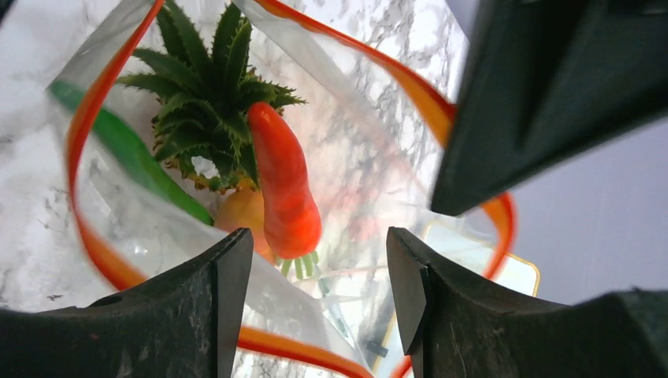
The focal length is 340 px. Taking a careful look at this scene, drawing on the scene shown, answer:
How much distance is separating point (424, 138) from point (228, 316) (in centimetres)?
53.7

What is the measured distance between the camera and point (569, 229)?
61.4 cm

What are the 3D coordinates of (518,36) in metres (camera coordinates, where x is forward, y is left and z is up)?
(0.095, -0.051, 0.044)

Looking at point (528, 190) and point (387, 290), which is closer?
point (387, 290)

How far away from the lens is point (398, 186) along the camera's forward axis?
0.552 m

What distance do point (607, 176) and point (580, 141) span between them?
0.647m

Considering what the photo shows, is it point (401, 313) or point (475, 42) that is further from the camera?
point (401, 313)

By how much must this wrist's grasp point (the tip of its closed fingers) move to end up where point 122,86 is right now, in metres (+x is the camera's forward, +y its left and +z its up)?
(0.119, 0.163, 0.102)

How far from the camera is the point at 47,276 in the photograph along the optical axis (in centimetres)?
24.6

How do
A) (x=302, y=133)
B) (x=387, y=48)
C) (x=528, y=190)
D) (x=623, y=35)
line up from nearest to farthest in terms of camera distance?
(x=623, y=35) < (x=302, y=133) < (x=387, y=48) < (x=528, y=190)

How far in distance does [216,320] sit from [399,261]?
6.4cm

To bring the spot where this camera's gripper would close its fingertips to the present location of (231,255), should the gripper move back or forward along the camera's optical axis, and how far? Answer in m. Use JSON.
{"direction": "back", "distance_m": 0.035}

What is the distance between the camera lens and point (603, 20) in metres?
0.088

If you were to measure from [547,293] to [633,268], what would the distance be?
0.434 feet

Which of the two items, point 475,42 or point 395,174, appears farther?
point 395,174

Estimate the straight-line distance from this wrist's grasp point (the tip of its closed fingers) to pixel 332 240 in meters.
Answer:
0.308

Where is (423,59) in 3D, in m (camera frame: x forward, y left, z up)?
(0.570, -0.145, 0.221)

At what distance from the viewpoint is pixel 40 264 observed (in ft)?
0.797

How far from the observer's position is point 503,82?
102mm

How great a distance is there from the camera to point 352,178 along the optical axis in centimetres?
47.2

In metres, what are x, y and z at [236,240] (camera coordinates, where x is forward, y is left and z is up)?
(0.123, 0.036, -0.018)

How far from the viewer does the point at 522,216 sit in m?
0.673

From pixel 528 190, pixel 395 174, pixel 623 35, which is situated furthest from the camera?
pixel 528 190

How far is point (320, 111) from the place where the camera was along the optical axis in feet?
1.374

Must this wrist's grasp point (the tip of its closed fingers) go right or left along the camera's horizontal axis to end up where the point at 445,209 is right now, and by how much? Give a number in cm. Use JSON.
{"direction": "right", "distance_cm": 4.7}

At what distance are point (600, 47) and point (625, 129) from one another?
2.5cm

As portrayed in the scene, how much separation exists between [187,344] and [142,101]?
0.855ft
